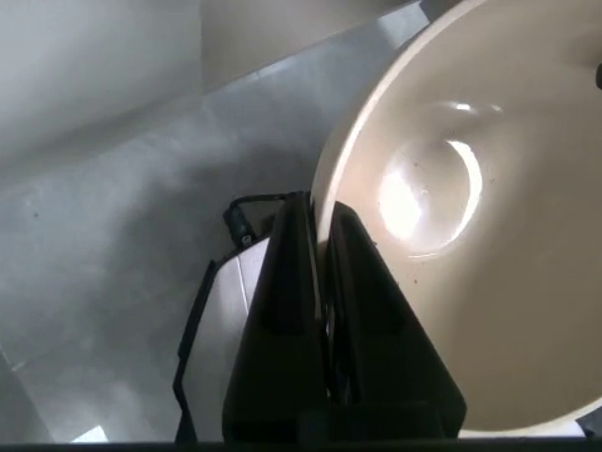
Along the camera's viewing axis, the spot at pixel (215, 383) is 45.8 centimeters out.
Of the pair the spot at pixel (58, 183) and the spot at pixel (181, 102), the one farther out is the spot at pixel (58, 183).
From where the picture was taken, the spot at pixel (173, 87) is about 44.5 centimeters away.
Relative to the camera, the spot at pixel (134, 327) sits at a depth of 65.4 centimeters.
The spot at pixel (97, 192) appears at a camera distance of 62.1 centimeters.
